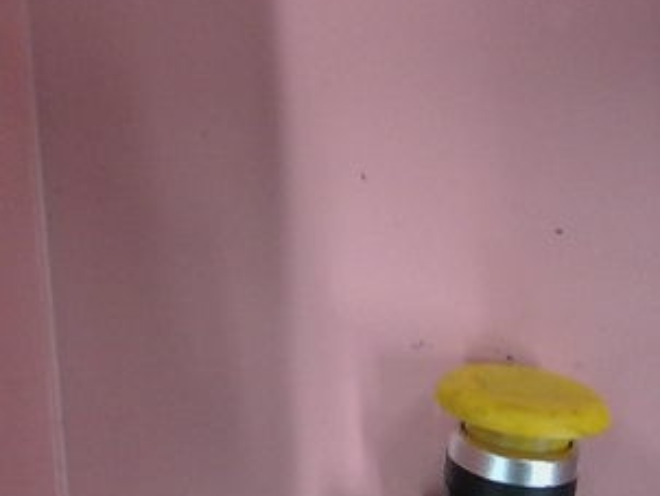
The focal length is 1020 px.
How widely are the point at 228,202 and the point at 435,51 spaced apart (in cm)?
6.0

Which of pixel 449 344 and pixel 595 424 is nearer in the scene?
pixel 595 424

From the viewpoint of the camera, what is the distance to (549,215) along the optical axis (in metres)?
0.24

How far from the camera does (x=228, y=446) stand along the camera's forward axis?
243 mm

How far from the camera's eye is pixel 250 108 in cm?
23.6

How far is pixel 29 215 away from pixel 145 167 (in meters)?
0.03

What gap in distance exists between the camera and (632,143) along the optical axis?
23.7 cm

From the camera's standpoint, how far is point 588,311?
0.24m

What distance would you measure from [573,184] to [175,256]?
9.5 cm

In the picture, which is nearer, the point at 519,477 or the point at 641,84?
the point at 519,477

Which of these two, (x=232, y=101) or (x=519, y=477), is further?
(x=232, y=101)

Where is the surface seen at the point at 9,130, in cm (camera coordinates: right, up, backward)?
(-6.9, 2.6, -22.2)

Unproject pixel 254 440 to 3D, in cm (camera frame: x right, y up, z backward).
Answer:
(-1.8, -4.6, -24.3)

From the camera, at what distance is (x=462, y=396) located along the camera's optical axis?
0.21 metres

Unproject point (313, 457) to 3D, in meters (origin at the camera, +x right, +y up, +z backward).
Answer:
(-0.004, -0.051, -0.244)

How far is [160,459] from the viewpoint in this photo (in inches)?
9.56

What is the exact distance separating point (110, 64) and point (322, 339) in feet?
0.26

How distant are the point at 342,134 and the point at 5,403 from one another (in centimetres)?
9.5

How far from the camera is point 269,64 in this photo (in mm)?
235

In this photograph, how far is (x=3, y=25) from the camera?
22.2 cm

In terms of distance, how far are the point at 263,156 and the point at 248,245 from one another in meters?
0.02
